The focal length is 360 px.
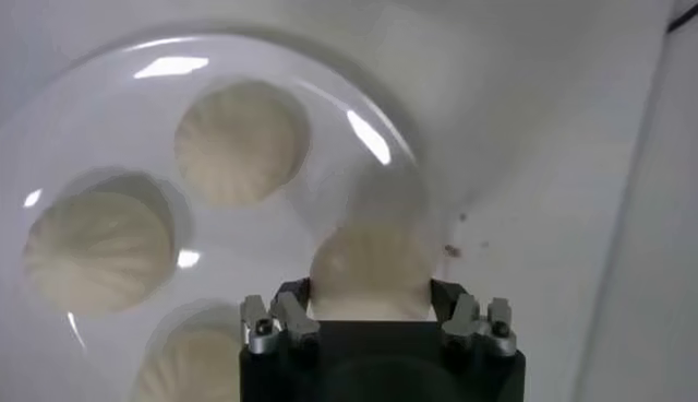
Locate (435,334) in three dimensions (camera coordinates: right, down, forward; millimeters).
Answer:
(35, 56, 152)

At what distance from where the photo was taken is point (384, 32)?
30.5cm

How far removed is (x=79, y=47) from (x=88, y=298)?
183 millimetres

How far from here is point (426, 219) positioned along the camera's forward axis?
314 millimetres

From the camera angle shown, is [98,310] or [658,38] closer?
[98,310]

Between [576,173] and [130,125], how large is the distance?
0.39m

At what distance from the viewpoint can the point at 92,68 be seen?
0.26 meters

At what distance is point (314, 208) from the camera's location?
0.29 m

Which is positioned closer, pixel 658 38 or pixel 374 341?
pixel 374 341

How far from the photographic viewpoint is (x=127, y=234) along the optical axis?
25.9 centimetres

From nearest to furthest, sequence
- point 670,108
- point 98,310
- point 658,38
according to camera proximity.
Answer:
point 98,310 → point 670,108 → point 658,38

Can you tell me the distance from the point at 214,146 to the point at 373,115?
0.427 feet

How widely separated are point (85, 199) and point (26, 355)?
0.12 metres

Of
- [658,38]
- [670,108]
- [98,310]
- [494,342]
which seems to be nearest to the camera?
[494,342]

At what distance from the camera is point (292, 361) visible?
13.5 centimetres

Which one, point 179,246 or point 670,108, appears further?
point 670,108

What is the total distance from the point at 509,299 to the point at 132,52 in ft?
1.21

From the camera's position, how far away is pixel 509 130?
0.33 m

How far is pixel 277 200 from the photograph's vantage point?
0.938ft

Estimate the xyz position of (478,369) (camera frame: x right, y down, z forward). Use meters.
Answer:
(0.047, 0.063, 0.133)

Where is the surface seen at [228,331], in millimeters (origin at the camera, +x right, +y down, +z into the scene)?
(-98, 101, 280)

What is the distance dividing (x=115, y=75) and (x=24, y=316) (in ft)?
0.59

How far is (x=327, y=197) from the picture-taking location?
0.959ft
